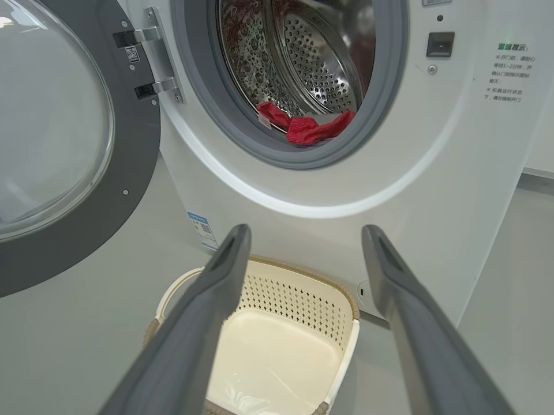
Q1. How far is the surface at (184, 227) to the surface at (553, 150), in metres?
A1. Roughly 1.014 m in a straight line.

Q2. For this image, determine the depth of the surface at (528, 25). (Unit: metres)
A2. Somewhere near 0.205 m.

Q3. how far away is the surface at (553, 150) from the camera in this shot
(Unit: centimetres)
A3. I'd estimate 66.6 cm.

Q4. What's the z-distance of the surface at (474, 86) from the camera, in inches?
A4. Approximately 9.6 in.

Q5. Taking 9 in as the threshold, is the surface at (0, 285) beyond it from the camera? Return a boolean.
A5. True

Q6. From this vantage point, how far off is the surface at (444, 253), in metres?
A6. Depth: 0.350 m.

